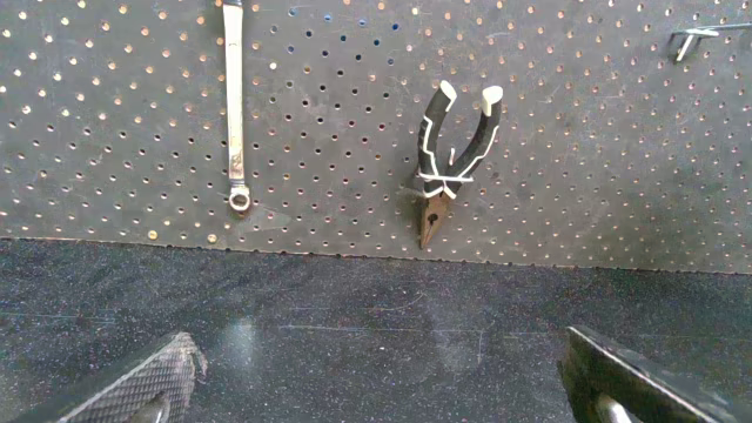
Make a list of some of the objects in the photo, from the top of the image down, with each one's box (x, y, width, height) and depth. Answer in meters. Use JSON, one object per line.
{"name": "silver wrench", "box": [223, 0, 27, 212], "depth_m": 0.302}
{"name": "metal pegboard hook", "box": [672, 22, 80, 40], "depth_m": 0.301}
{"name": "black and white pliers", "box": [418, 81, 85, 167], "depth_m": 0.321}

